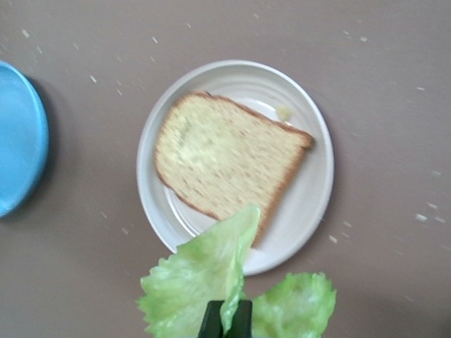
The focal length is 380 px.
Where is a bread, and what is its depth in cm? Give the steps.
Pixel: (226, 159)
Endpoints: (196, 209), (250, 110)
Apparent span = √((250 - 196)² + (209 - 110)²) = 113 px
Physical span ≈ 10.8 cm
Depth = focal length × physical span / apparent span = 380 × 10.8 / 113 = 36.3 cm
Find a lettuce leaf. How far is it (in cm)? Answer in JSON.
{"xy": [202, 272], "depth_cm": 17.2}
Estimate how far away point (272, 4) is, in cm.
37.0
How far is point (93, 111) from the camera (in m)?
0.450
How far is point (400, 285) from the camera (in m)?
0.319
